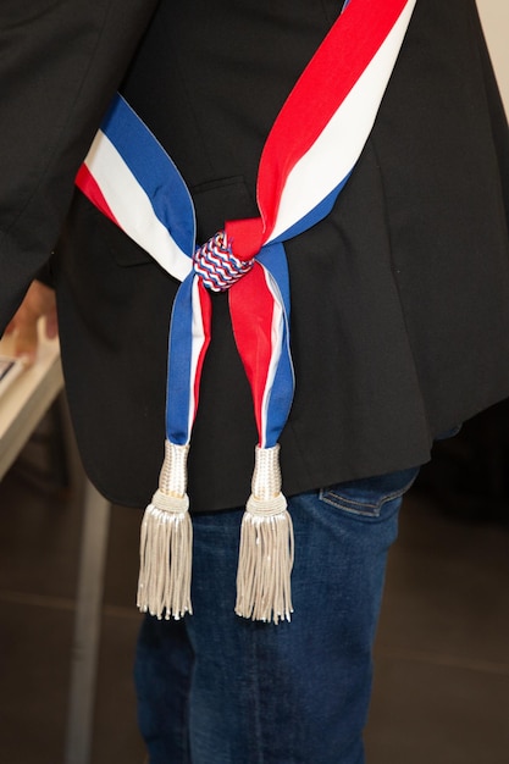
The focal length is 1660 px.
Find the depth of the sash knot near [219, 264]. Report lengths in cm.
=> Close to 151.9 centimetres.
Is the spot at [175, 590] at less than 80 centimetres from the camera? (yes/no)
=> no
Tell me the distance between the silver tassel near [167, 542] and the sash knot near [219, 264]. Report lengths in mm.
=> Roughly 270 millimetres in a straight line.
